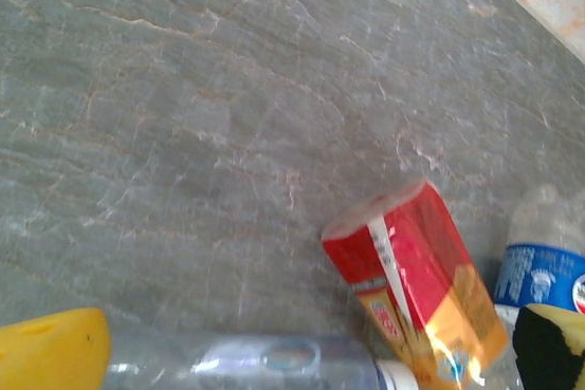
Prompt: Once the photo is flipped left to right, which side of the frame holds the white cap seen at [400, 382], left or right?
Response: left

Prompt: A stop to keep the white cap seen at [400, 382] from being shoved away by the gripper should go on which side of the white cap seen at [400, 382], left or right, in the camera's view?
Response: right

